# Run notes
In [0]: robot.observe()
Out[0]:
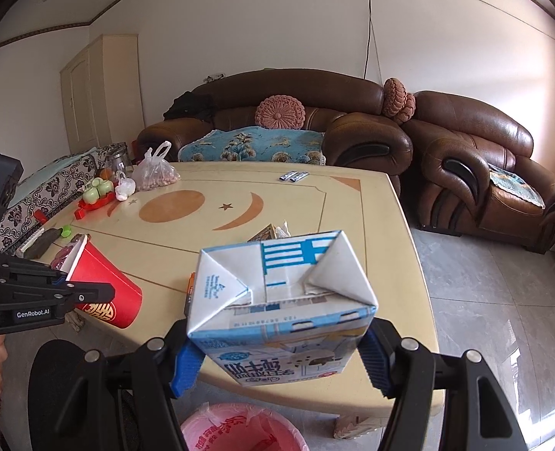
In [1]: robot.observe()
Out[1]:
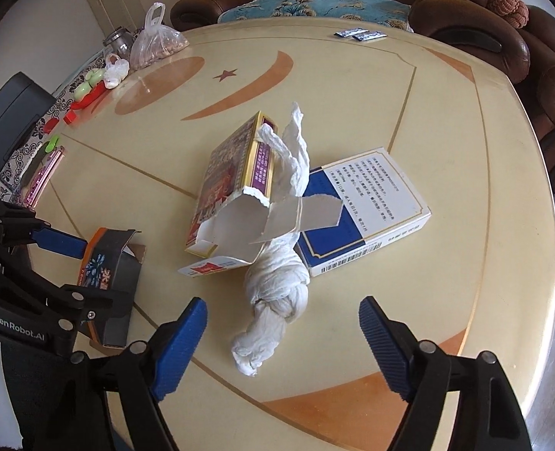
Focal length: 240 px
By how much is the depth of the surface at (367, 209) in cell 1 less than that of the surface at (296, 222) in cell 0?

40.2 centimetres

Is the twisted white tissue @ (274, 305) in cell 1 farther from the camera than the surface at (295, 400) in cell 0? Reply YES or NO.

NO

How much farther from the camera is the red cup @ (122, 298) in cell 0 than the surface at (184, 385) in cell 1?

5.7 centimetres

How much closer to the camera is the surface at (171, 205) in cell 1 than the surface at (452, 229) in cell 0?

100.5 centimetres

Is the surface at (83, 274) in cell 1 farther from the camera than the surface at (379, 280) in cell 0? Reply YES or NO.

NO

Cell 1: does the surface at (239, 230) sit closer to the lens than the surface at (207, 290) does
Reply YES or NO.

YES

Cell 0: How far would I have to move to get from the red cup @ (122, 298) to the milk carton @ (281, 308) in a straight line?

About 18.1 centimetres

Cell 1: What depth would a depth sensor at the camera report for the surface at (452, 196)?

About 14.7 centimetres

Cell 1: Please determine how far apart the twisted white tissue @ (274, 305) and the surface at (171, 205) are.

About 13.2 centimetres

